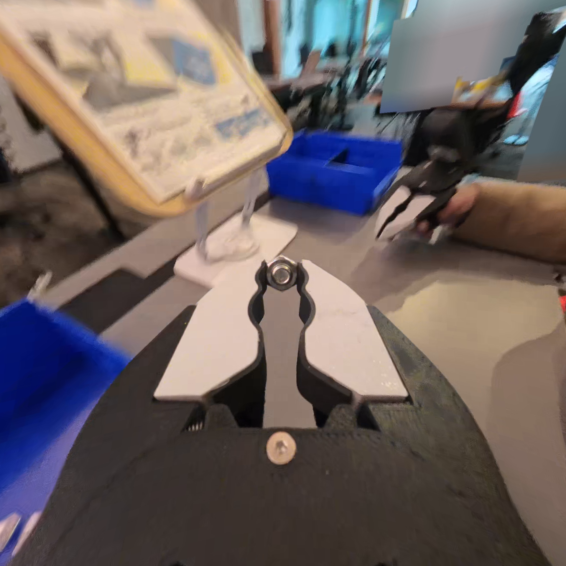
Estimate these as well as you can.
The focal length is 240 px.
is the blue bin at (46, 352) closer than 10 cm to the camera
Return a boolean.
false
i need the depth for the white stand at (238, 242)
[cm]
48.3 cm
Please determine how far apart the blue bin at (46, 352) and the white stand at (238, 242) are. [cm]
32.6 cm
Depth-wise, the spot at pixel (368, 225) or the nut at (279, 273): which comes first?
the nut at (279, 273)
